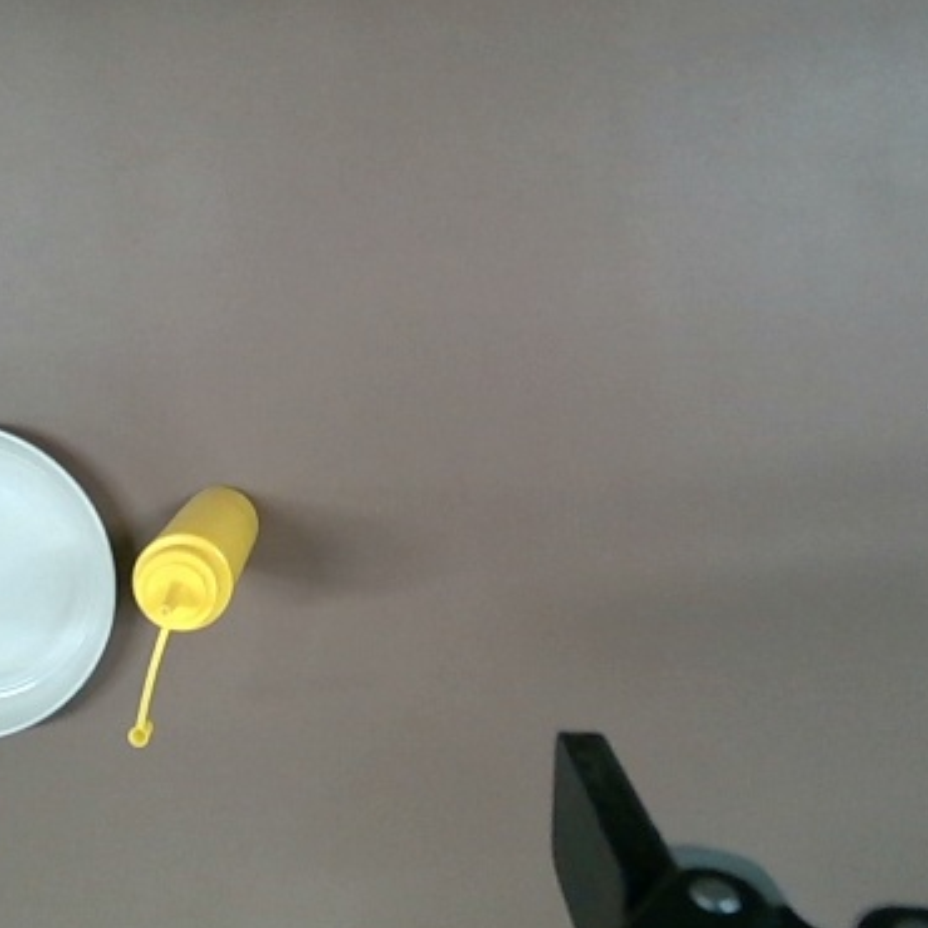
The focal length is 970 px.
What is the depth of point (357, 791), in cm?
61.8
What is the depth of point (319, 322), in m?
0.590
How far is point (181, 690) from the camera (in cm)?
61.5
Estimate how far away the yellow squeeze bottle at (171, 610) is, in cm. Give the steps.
True span: about 3.8 cm
Edge pixels: (132, 588), (202, 628)
Apparent span = sqrt((202 - 132)^2 + (628 - 588)^2) = 81 px
Depth = focal length * true span / apparent span = 970 * 3.8 / 81 = 45.5 cm
